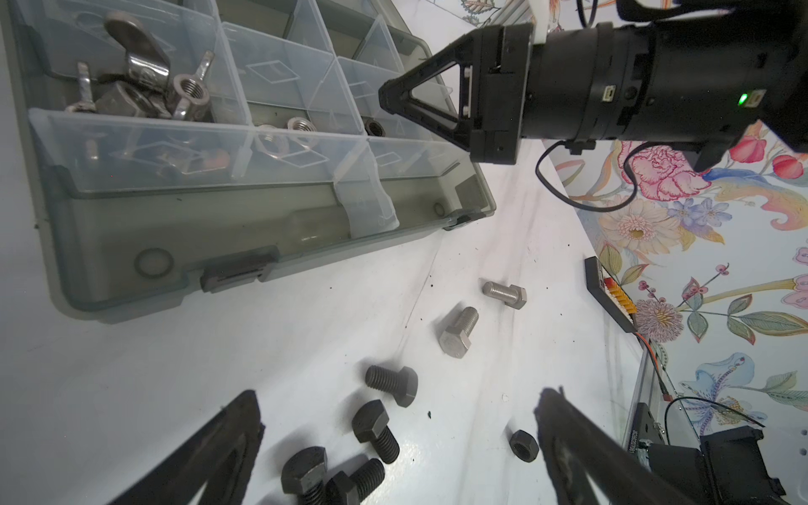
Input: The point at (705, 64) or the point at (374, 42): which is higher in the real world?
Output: The point at (705, 64)
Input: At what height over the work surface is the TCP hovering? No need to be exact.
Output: 4 in
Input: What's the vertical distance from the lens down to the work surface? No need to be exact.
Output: 7 in
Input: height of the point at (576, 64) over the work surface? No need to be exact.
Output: 7 in
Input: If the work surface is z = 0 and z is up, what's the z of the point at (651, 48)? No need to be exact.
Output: 8 in
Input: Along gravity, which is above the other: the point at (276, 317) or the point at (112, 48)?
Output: The point at (112, 48)
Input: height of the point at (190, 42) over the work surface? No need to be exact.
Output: 2 in
